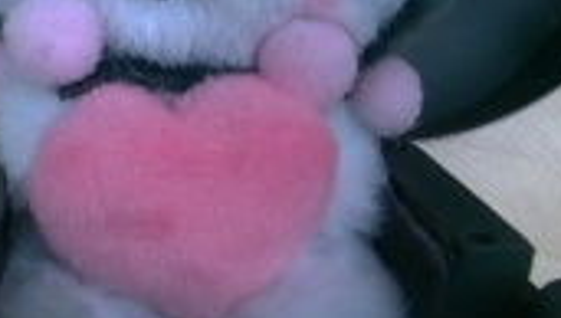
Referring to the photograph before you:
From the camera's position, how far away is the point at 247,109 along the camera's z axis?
65 millimetres

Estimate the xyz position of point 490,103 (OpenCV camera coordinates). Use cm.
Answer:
(5.4, -1.5, 20.8)

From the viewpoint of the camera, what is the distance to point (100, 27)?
0.209 ft

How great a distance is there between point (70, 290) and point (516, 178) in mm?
168

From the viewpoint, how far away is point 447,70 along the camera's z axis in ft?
0.693

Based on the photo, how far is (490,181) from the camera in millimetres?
214

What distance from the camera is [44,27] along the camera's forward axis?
0.200ft

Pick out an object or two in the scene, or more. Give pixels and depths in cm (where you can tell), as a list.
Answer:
- soft pink heart [182, 191]
- small plush doll [182, 70]: 6.6 cm

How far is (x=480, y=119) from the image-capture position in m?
0.203

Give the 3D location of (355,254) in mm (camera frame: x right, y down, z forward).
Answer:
(8, 11, 83)

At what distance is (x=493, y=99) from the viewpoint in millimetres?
208

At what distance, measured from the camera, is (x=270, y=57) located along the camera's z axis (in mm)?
65
